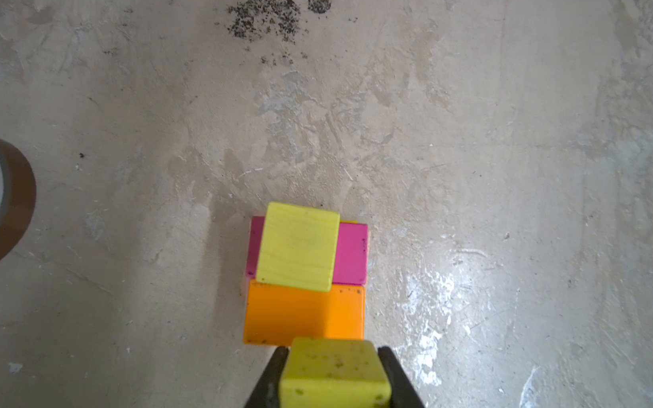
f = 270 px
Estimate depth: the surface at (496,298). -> 17.4 centimeters
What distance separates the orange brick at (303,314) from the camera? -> 13.0 centimeters
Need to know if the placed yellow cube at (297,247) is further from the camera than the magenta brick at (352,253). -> no
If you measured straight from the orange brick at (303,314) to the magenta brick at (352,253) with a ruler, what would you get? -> 3.7 centimeters
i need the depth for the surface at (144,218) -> 18.3 centimeters
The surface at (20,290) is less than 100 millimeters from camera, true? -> no
